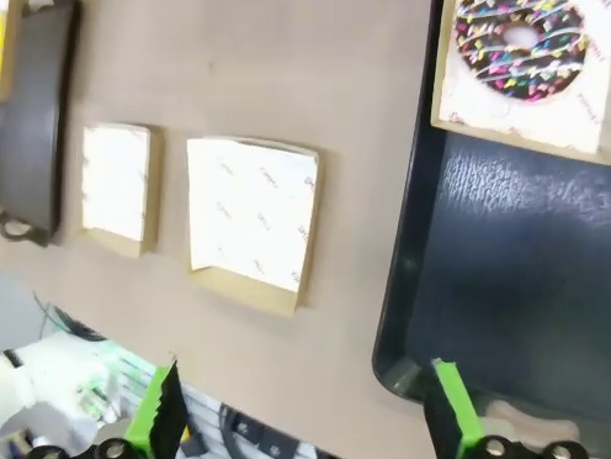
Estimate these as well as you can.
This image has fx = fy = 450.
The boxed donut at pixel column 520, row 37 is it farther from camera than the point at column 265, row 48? nope
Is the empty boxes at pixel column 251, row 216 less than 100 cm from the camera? yep
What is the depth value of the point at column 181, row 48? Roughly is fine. About 44 cm from the camera.
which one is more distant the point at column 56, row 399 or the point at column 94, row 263 The point at column 56, row 399 is the farther one.
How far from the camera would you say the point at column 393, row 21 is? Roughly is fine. Looks like 33 cm.
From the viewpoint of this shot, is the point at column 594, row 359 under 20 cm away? nope
